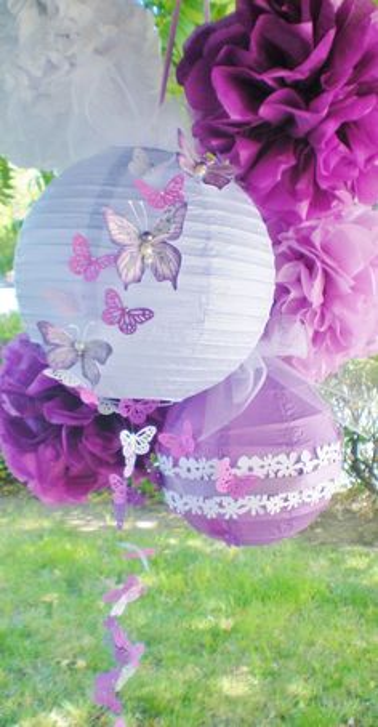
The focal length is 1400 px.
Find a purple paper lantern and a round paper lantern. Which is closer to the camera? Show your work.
Purple paper lantern: at (252, 461), depth ~ 173.7 cm
Round paper lantern: at (144, 276), depth ~ 148.6 cm
Depths: 148.6 < 173.7
Answer: round paper lantern
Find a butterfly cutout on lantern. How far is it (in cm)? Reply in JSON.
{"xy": [148, 245], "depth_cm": 148.4}
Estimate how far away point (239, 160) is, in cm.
156.3
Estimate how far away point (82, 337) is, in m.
1.524
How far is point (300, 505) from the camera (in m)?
1.805
